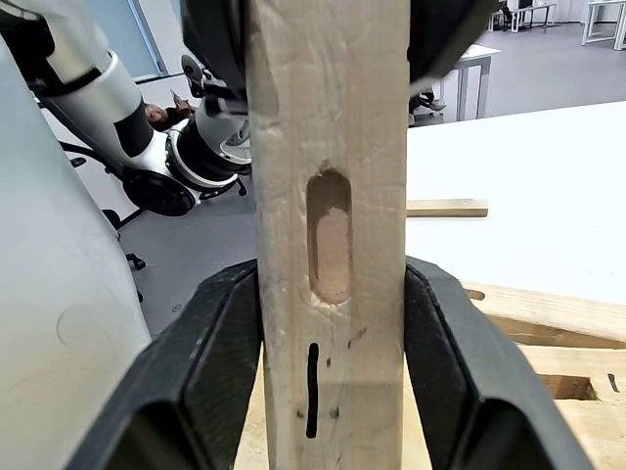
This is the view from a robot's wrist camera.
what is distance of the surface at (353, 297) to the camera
The depth is 8.0 centimeters.
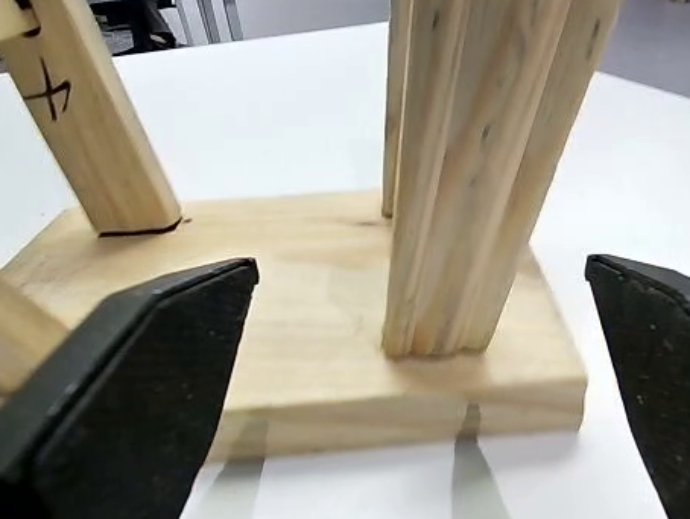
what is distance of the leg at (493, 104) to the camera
The depth is 9.7 centimeters.
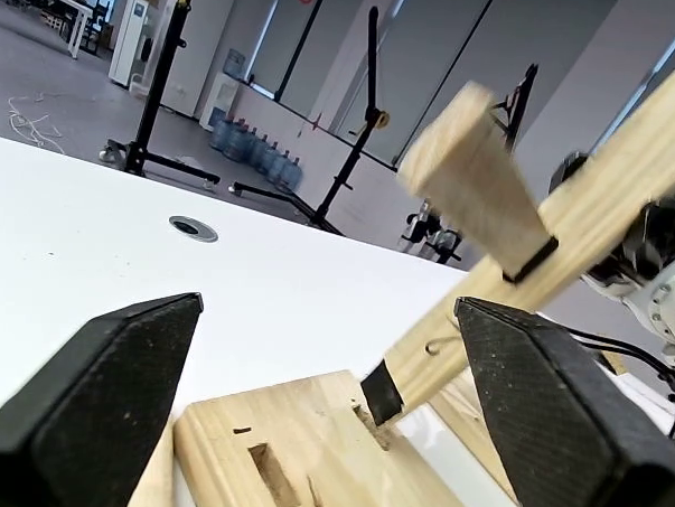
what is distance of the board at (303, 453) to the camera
The depth is 17.6 centimeters.
